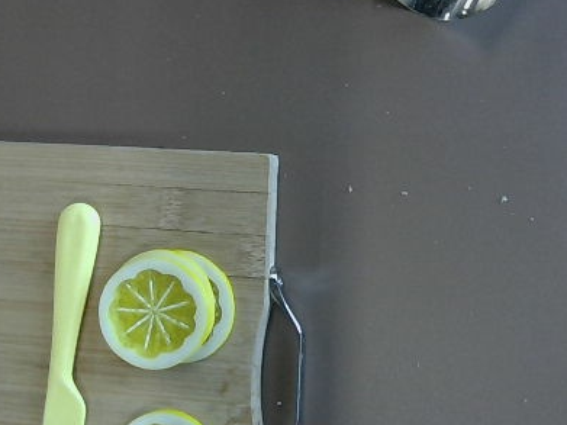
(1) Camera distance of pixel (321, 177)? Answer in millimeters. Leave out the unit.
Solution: 361
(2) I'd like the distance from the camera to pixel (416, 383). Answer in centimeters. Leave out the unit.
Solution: 35.7
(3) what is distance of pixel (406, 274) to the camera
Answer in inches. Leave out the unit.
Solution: 14.0
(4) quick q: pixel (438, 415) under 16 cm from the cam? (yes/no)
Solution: No
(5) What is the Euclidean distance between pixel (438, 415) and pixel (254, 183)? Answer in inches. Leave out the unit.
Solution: 6.2
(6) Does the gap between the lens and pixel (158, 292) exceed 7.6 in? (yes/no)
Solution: Yes
